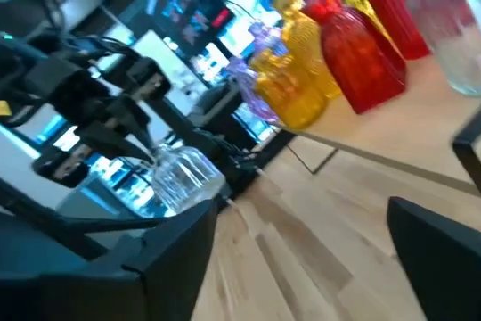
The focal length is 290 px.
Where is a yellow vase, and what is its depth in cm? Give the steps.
Location: (285, 89)
Endpoints: (258, 55), (315, 119)
Apparent size = √((315 − 258)² + (119 − 55)²) = 86 px
Physical size ≈ 10.0 cm
Depth = focal length × physical size ÷ apparent size = 290 × 10.0 ÷ 86 = 33.7 cm
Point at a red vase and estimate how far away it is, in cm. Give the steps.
Location: (364, 62)
Endpoints: (327, 62), (380, 33)
Apparent size = √((380 − 327)² + (62 − 33)²) = 60 px
Physical size ≈ 5.2 cm
Depth = focal length × physical size ÷ apparent size = 290 × 5.2 ÷ 60 = 25.1 cm
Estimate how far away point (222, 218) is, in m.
0.713
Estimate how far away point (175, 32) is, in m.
1.338
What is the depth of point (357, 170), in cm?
47.6
